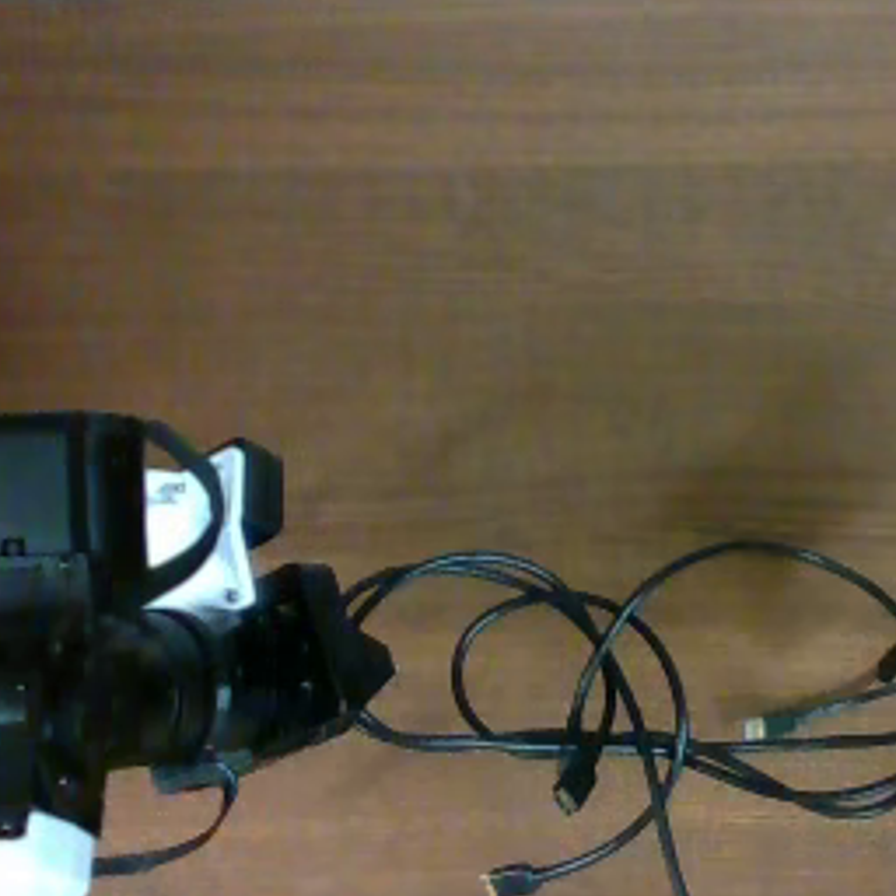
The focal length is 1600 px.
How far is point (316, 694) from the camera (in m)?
0.62
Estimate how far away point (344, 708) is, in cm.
61.2
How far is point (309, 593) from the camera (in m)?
0.62
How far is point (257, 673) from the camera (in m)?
0.61
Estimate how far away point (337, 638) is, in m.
0.69
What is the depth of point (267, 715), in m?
0.62
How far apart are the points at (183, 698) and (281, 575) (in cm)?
6.9
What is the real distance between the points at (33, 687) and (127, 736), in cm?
5.5
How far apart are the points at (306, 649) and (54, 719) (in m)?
0.15
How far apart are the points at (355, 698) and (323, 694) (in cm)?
1.2
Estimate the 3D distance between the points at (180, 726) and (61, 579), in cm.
8.0
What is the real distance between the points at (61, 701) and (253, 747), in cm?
15.9
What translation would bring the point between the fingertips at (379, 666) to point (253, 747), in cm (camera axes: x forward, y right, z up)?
-9.5, -3.2, -2.1
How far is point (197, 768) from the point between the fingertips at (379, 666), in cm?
10.6
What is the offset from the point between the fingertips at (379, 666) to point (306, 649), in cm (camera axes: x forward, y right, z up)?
-10.5, -0.9, 1.9
